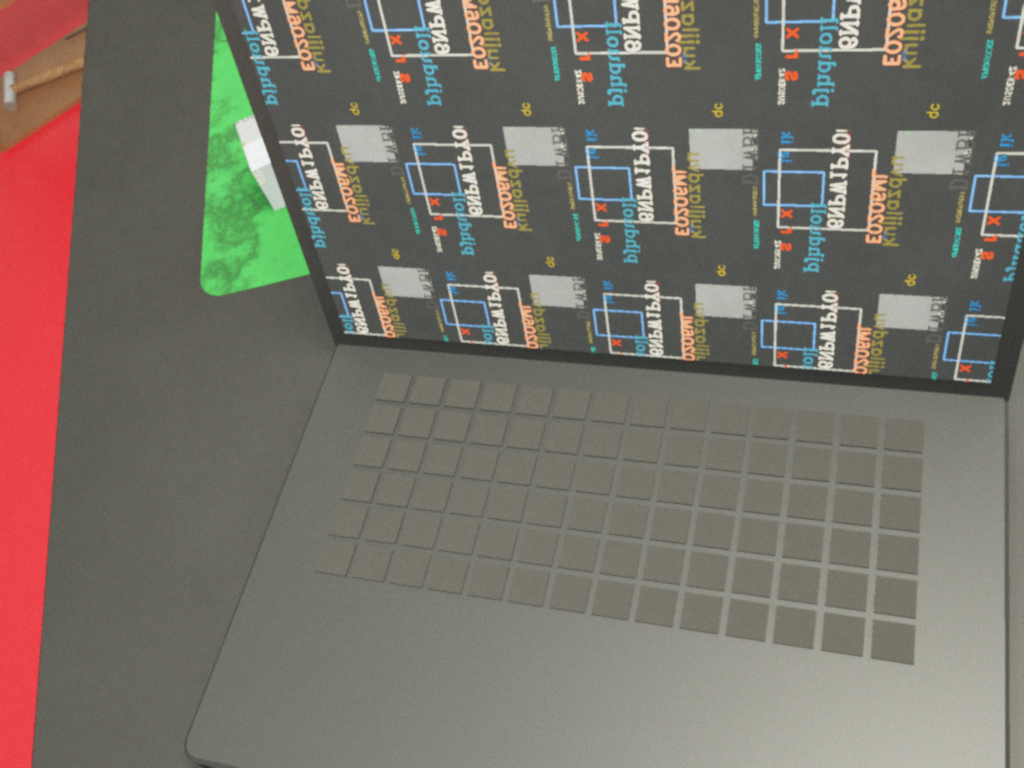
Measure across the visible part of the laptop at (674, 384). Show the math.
Actual size ≈ 33.2 cm
Edge pixels: (321, 384), (1012, 384)
Apparent size = 1012 - 321 = 691 px
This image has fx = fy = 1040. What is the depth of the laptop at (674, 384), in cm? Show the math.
Distance from the camera = focal length * actual size / apparent size = 1040 * 33.2 / 691 = 50.0 cm
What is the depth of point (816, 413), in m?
0.47
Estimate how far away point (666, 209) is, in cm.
44.1
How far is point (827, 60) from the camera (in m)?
0.38
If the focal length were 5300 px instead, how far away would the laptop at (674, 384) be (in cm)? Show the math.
Distance from the camera = focal length * actual size / apparent size = 5300 * 33.2 / 691 = 254.6 cm
